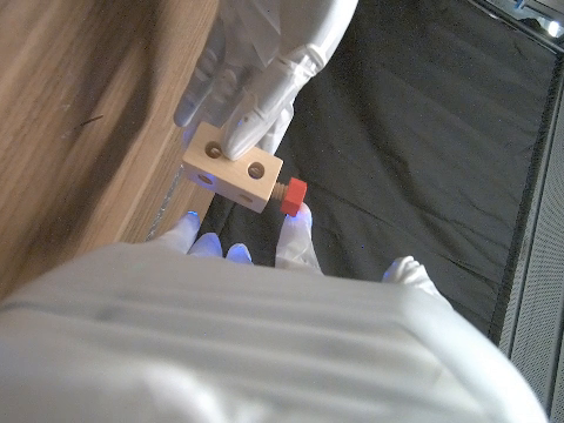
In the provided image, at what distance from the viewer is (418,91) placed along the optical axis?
2.574 ft

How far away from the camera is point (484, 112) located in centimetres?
80.8

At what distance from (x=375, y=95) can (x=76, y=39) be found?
745 mm

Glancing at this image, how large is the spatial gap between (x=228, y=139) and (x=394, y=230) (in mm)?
636

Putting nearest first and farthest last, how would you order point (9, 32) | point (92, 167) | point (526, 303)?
point (9, 32) → point (92, 167) → point (526, 303)

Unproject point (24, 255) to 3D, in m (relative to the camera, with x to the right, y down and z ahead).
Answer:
(-0.182, 0.029, 0.173)

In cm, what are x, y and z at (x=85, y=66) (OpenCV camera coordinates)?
(-13.0, -8.8, 16.7)

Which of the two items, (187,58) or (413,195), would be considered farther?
(413,195)

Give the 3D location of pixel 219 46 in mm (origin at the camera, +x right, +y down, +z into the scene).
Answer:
(-48, -114, 197)

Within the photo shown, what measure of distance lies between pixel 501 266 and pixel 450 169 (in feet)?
0.89

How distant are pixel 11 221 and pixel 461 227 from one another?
0.87 meters

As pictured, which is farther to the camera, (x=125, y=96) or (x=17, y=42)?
(x=125, y=96)

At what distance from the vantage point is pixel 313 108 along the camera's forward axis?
2.380 feet

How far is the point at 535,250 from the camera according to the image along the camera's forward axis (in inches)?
51.83

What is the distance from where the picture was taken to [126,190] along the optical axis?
0.868 ft

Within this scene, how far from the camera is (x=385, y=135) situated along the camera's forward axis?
745 mm

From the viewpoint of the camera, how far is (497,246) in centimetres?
74.2

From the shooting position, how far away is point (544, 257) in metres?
1.30

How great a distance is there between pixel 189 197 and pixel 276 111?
0.34 m

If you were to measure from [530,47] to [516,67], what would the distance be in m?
0.09

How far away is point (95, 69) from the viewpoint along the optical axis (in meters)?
0.18

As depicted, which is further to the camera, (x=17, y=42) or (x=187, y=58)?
(x=187, y=58)

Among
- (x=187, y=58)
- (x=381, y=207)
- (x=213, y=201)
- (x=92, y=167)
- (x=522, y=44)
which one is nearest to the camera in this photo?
(x=92, y=167)
